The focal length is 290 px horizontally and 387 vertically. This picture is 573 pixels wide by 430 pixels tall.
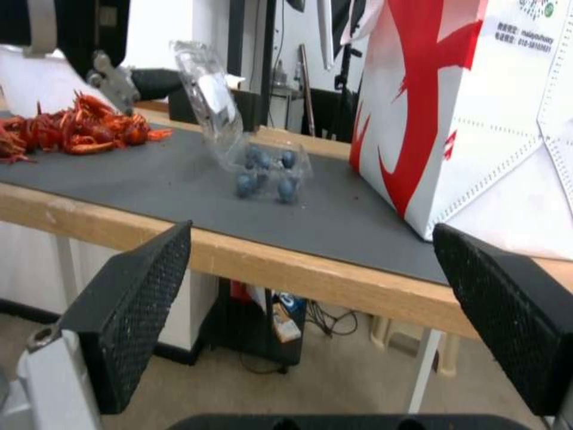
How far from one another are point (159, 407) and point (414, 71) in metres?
1.11

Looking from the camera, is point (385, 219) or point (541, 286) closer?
point (541, 286)

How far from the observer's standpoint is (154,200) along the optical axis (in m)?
0.29

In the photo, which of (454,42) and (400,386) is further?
(400,386)

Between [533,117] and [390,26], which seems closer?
[533,117]

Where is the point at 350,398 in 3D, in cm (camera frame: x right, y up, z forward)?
(25.8, -55.0, 117.2)

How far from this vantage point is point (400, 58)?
0.35 metres

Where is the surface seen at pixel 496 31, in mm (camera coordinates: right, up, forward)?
(187, 125, 256)

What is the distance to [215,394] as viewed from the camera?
1.09 metres

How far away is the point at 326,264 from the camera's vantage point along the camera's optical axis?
0.789 ft

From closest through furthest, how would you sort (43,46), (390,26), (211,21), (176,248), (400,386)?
(176,248) < (43,46) < (390,26) < (211,21) < (400,386)

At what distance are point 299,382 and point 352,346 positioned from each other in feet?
1.15

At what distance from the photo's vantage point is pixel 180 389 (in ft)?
3.58

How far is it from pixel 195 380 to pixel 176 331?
0.533 feet

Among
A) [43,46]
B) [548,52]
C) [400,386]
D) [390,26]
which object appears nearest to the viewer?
[43,46]

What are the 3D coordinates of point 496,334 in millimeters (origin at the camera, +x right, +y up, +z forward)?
(62, -26, 86)

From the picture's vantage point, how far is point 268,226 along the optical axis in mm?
284

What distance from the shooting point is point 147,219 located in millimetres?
262

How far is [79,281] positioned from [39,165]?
3.286ft

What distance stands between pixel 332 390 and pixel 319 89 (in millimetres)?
1960

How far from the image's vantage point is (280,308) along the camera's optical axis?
1378mm

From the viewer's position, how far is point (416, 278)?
0.24 meters

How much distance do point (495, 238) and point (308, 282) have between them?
0.22 metres
